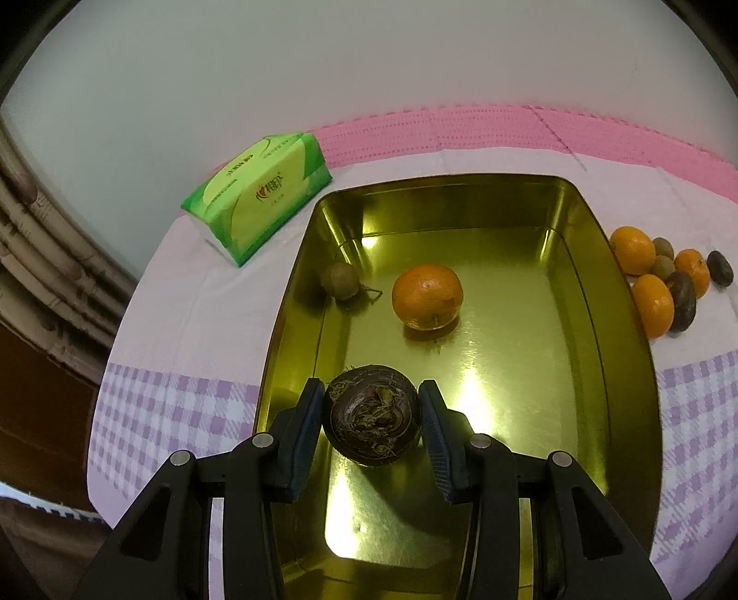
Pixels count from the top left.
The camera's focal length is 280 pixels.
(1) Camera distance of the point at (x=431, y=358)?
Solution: Roughly 15.5 centimeters.
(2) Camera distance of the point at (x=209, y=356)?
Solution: Roughly 19.8 centimeters.
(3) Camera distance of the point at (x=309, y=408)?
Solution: Roughly 8.9 centimeters.
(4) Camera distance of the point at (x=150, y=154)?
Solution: Roughly 39.0 centimeters.
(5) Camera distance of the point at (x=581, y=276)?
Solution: Roughly 14.6 centimeters.
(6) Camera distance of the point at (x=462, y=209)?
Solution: Roughly 17.8 centimeters.
